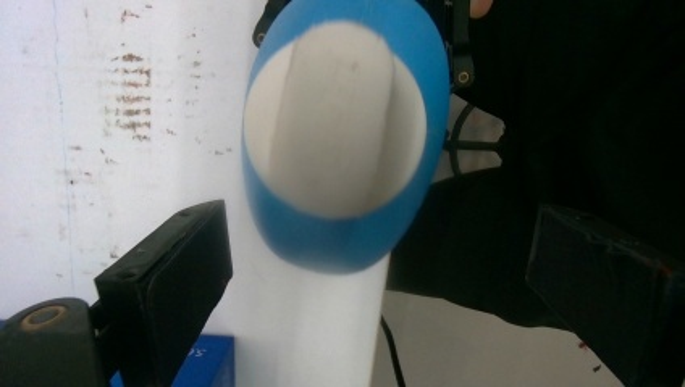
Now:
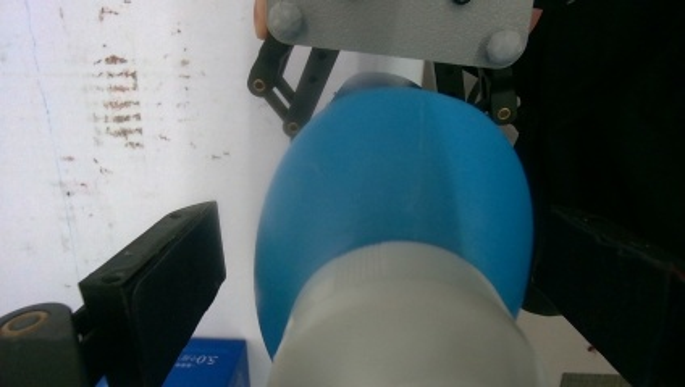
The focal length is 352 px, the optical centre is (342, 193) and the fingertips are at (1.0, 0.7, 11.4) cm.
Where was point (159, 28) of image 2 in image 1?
[175, 31]
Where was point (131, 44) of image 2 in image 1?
[148, 44]
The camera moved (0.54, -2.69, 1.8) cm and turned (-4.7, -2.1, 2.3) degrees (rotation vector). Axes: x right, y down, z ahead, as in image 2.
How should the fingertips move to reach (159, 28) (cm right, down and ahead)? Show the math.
In image 1: (175, 31)
Lens distortion: small
Without the rotation = (175, 31) rotated by (4.7, 2.1, -2.3) degrees = (177, 5)
Shift in y = 5 − 28 = -23 px
Pixels from centre = 5 − 193 = -188 px
Depth = (focal length × move down − pixels from centre × move ahead) ÷ shift = (352 × (-2.69) − (-188) × 1.8) ÷ (-23) = (-946.88 − (-338.4)) ÷ (-23) = -608.48 ÷ (-23) = 26.5 cm
Right of the camera ≈ -14.0 cm
Down from the camera ≈ -12.6 cm
From the fingertips = (right, down, depth) − fingertips = (-14.0, -12.6, 26.5) − (1.0, 0.7, 11.4) = (-15.0, -13.3, 15.1) cm
Between the fingers? no
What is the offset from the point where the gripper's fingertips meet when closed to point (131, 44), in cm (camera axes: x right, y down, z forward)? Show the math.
In image 1: (148, 44)
Lens distortion: small
Without the rotation = (148, 44) rotated by (4.7, 2.1, -2.3) degrees = (151, 20)
Shift in y = 20 − 44 = -24 px
Pixels from centre = 20 − 193 = -173 px
Depth = (focal length × move down − pixels from centre × move ahead) ÷ shift = (352 × (-2.69) − (-173) × 1.8) ÷ (-24) = (-946.88 − (-311.4)) ÷ (-24) = -635.48 ÷ (-24) = 26.5 cm
Right of the camera ≈ -16.1 cm
Down from the camera ≈ -11.4 cm
From the fingertips = (right, down, depth) − fingertips = (-16.1, -11.4, 26.5) − (1.0, 0.7, 11.4) = (-17.1, -12.1, 15.1) cm
Between the fingers? no
